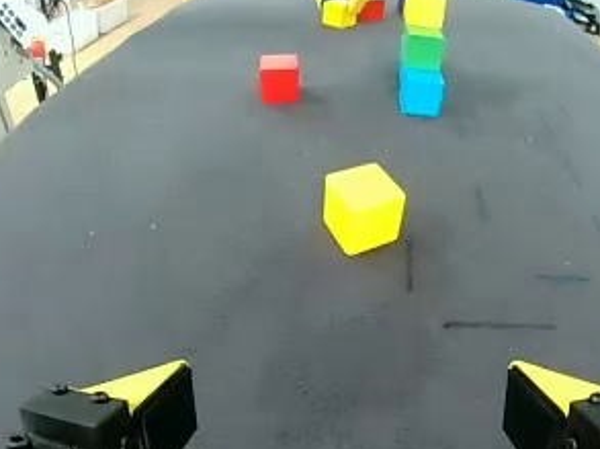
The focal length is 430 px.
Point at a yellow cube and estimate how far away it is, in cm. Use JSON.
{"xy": [363, 199], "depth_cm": 20.4}
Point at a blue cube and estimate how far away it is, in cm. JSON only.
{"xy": [422, 87], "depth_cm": 32.1}
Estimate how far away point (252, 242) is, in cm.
21.7
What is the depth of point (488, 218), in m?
0.24
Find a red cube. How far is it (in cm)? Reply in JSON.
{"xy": [281, 68], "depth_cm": 31.8}
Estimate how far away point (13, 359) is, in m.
0.14
